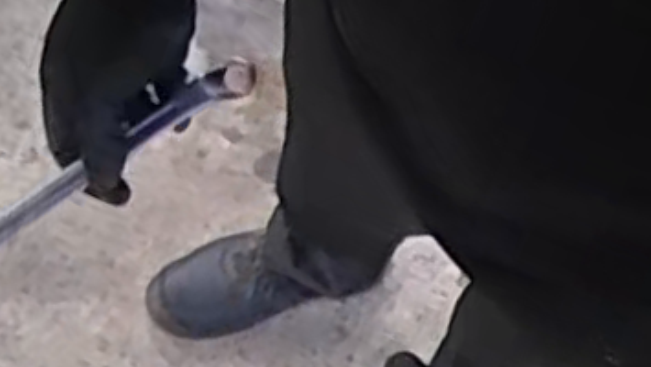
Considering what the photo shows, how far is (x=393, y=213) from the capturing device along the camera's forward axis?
971mm

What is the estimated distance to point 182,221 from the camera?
55.97 inches

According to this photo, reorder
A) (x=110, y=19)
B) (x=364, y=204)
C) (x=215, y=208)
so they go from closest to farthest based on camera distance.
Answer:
(x=110, y=19) < (x=364, y=204) < (x=215, y=208)

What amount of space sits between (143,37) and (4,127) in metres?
0.893

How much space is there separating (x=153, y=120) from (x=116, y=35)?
0.070 metres

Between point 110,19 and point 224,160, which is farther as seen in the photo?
point 224,160

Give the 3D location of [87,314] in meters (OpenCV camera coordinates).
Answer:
(-0.281, 0.154, 1.357)

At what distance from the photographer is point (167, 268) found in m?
1.347

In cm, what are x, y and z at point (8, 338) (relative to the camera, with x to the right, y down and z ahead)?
(-37.2, 18.2, 134.6)

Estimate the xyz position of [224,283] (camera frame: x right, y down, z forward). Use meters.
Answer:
(-0.115, 0.114, 1.323)

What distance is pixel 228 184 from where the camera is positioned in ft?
4.740

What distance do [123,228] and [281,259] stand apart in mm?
245

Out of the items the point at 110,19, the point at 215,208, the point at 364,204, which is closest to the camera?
the point at 110,19

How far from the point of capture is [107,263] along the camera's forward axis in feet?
4.544

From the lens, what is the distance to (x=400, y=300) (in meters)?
1.405

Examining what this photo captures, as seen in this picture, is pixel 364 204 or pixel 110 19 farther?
pixel 364 204

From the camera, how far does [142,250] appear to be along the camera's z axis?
140.4 centimetres

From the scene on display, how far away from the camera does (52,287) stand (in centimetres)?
136.1

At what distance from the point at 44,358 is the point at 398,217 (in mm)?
558

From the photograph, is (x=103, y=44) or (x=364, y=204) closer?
(x=103, y=44)

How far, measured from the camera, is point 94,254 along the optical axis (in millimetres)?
1383

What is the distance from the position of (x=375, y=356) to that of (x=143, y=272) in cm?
29.6

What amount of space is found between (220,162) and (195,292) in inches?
7.63
